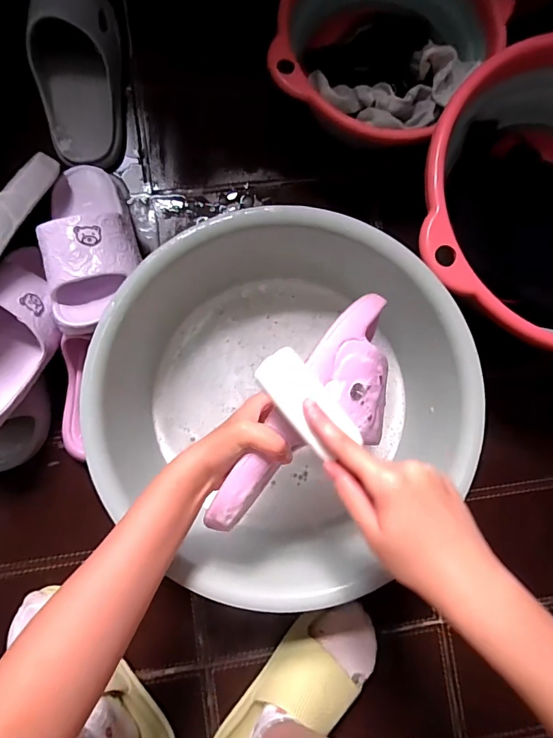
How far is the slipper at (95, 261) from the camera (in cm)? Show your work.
Opposite edges: (63, 173), (96, 325)
Physical span across the view ≈ 18.2 cm
Apparent span = sqrt((96 - 63)^2 + (325 - 173)^2) = 156 px
Focal length ≈ 420 px
Distance from the camera = focal length * physical span / apparent span = 420 * 18.2 / 156 = 49.0 cm
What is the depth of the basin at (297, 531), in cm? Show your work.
Opposite edges: (282, 205), (282, 614)
Physical span across the view ≈ 45.8 cm
Apparent span = 614 - 205 = 409 px
Distance from the camera = focal length * physical span / apparent span = 420 * 45.8 / 409 = 47.0 cm
